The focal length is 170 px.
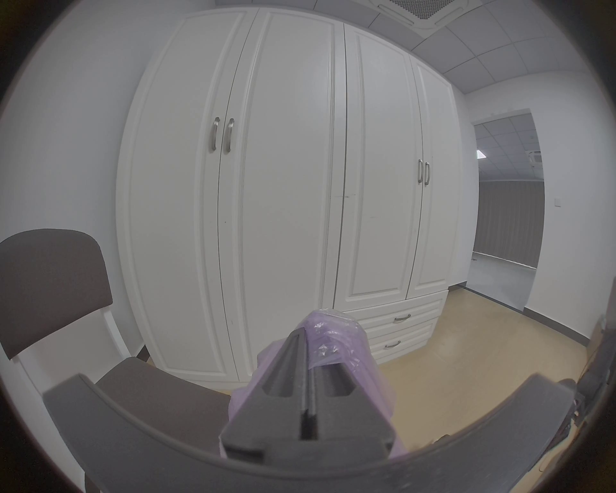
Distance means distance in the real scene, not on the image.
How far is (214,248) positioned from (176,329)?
1.200 ft

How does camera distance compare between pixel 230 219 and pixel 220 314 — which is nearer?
pixel 230 219

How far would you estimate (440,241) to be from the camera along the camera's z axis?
0.722m

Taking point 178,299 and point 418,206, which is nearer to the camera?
point 178,299

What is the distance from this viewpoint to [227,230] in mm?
472

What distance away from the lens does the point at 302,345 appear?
7.0cm

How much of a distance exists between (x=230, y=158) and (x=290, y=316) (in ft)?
1.855

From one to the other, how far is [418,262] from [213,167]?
91.0 cm

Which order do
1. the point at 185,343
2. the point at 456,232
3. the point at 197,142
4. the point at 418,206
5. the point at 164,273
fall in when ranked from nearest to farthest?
the point at 197,142, the point at 164,273, the point at 185,343, the point at 418,206, the point at 456,232

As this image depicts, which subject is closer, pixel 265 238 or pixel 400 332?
pixel 265 238

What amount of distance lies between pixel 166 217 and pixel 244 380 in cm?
73.7

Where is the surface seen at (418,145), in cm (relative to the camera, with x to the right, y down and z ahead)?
(49.0, -45.0, 58.0)

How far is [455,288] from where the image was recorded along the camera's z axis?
179.6cm

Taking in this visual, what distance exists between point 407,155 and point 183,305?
3.389 feet

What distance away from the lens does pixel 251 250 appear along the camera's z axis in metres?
0.503

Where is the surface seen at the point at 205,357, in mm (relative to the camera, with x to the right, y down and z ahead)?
(-417, 449, 533)

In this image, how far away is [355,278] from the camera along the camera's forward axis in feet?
2.039

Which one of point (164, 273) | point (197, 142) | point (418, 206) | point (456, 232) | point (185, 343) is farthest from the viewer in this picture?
point (456, 232)

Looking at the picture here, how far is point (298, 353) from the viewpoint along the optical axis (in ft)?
0.212

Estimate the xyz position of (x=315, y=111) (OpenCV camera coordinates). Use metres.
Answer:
(0.027, -0.451, 0.458)

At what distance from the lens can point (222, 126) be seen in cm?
40.1

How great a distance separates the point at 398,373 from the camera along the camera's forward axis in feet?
2.394

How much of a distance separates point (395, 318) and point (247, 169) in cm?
89.0
